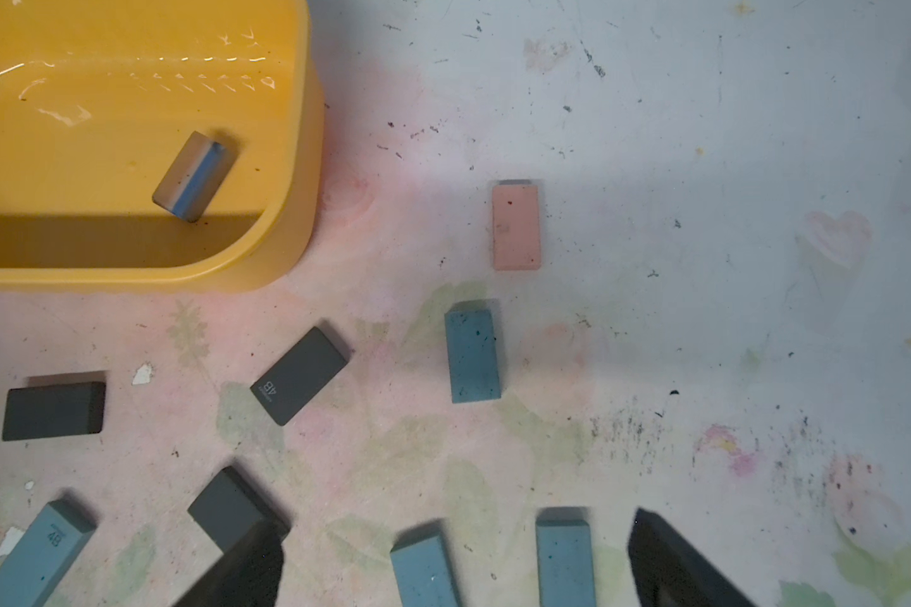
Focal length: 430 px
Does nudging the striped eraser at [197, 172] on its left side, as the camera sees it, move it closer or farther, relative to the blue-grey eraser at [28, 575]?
farther
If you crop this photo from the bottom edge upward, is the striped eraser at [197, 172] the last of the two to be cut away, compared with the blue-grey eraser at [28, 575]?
yes
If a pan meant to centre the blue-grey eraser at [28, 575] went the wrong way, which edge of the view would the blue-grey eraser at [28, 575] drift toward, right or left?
left
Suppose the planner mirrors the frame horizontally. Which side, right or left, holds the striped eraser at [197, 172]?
right
